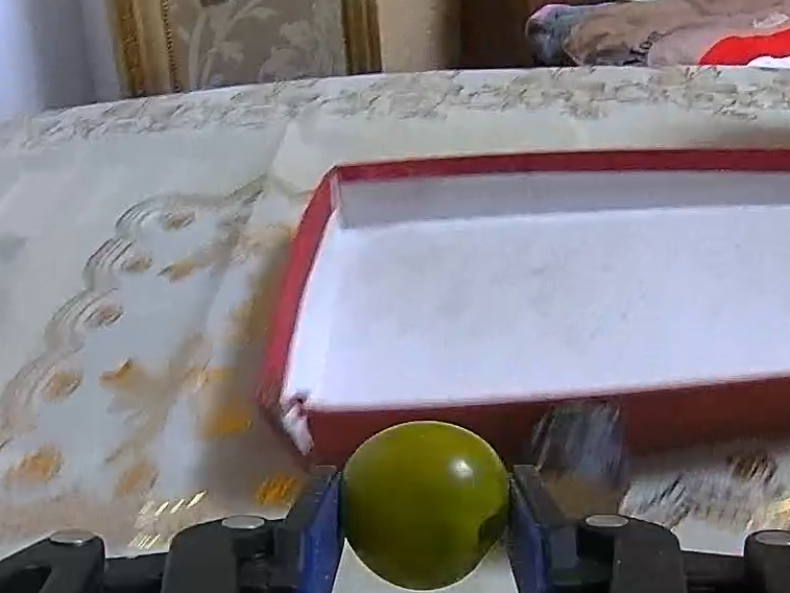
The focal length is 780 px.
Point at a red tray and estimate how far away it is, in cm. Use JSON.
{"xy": [683, 403], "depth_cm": 24.4}
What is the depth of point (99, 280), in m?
0.386
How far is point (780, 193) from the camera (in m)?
0.413
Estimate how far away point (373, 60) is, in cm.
115.9
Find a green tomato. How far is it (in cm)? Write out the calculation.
Pixel: (427, 518)
Edges: (425, 421), (425, 591)
Apparent span = 591 - 421 = 170 px
Real span ~ 3.2 cm
Depth = focal length * real span / apparent span = 780 * 3.2 / 170 = 14.7 cm
